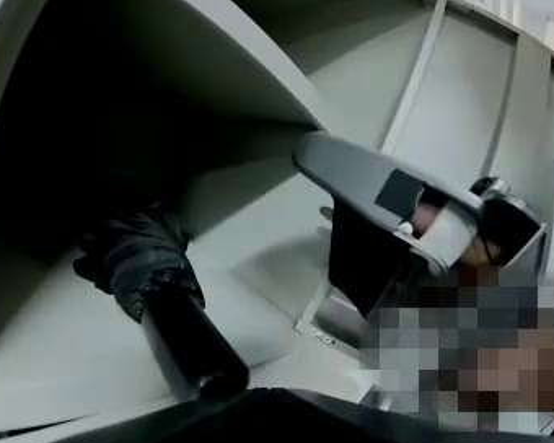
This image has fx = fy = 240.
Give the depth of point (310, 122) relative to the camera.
9.6 inches
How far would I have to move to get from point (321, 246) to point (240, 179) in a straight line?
6.3 inches
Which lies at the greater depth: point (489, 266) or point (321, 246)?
point (321, 246)
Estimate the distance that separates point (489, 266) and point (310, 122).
7.9 inches
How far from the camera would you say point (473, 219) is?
4.0 inches
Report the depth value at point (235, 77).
8.1 inches
